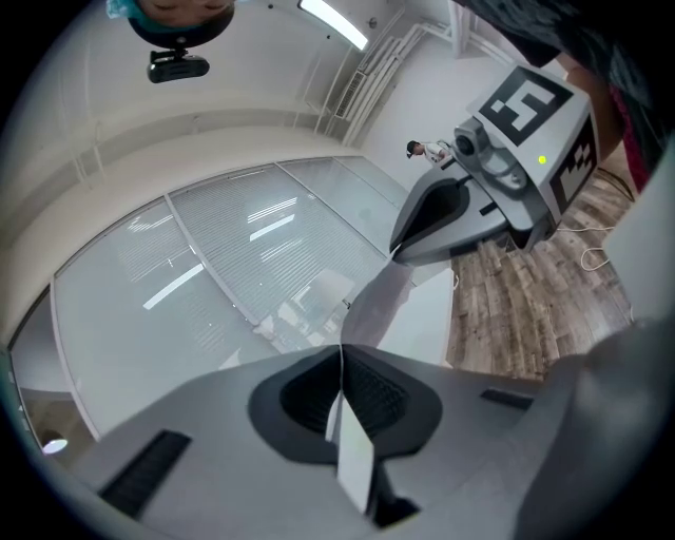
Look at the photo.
<question>Depth of the thin white sheet at (372, 305) from the viewer? Round it.</question>
<answer>~14cm</answer>
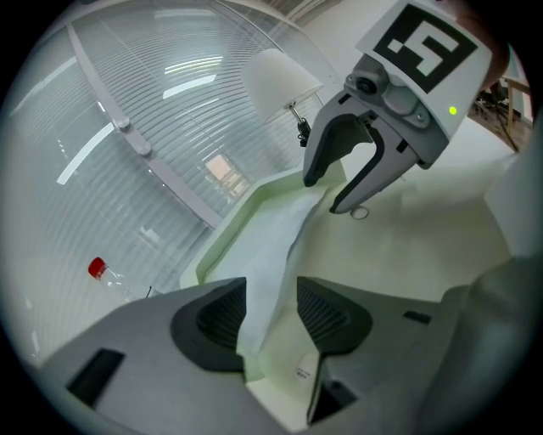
<question>Depth of the spot at pixel (232, 181) from the viewer? Round it.</question>
<answer>~35cm</answer>
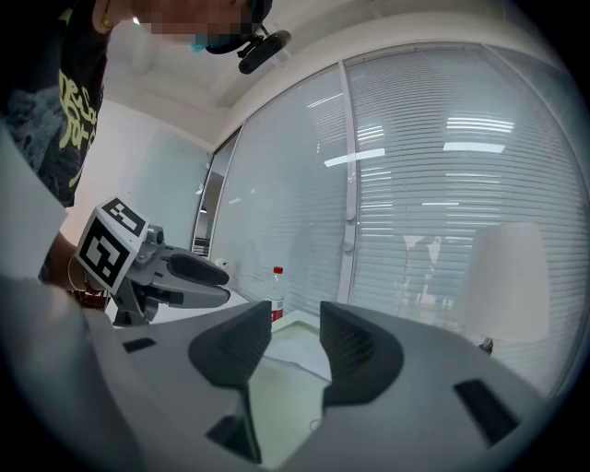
<question>Depth of the paper at (297, 356) from the viewer? Round it.</question>
<answer>~30cm</answer>
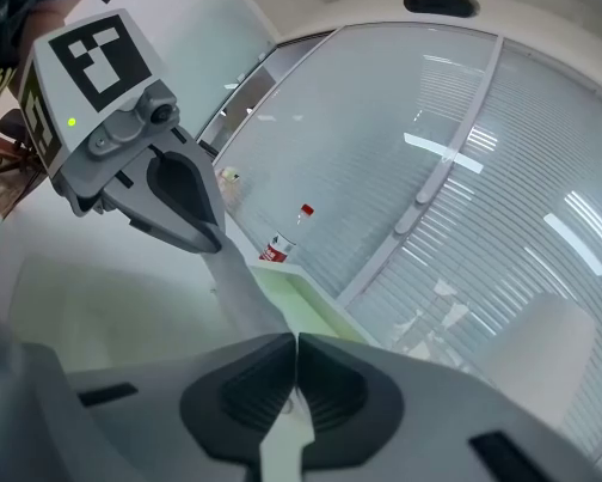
<question>Depth of the spot at pixel (232, 175) from the viewer? Round it.</question>
<answer>~64cm</answer>
